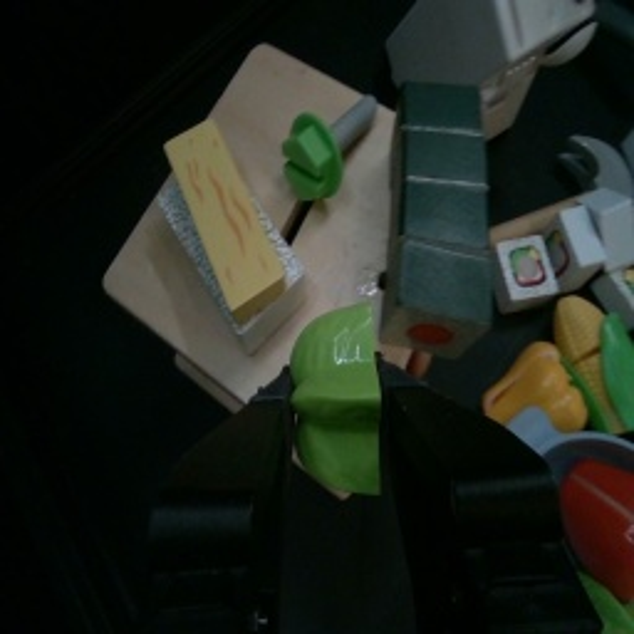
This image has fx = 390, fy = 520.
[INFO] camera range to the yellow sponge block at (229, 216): 17.2 centimeters
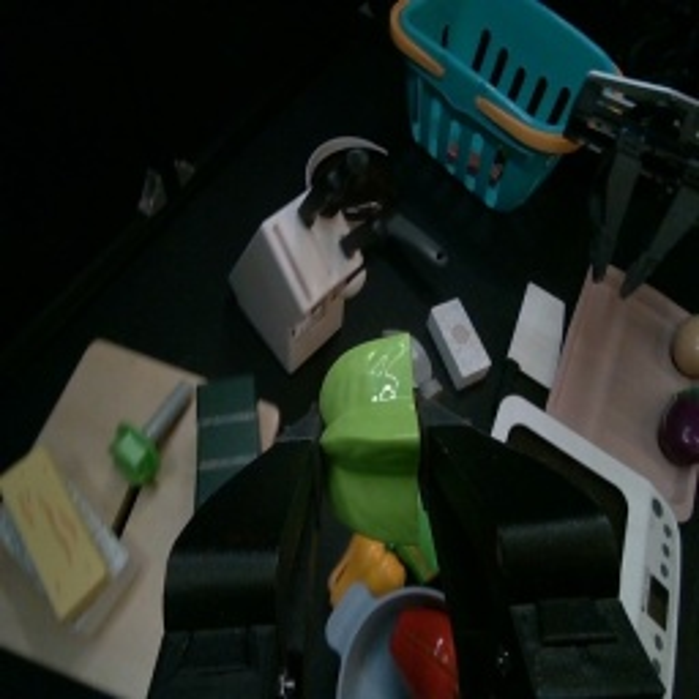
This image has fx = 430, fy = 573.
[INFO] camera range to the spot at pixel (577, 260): 53.8 centimeters
